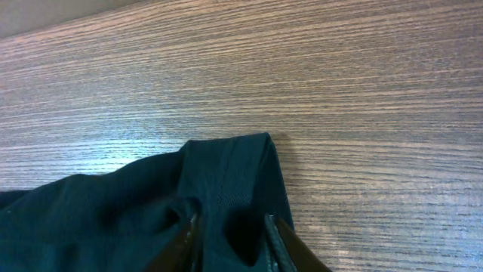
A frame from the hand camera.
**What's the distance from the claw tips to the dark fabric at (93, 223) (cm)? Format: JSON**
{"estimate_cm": 11.0}

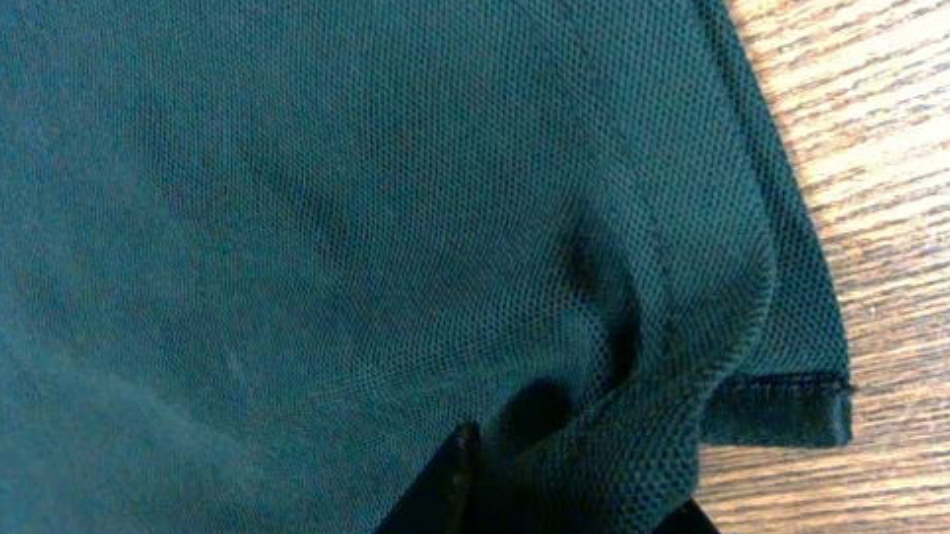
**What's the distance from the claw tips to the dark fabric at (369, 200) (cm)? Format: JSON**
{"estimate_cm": 4.9}

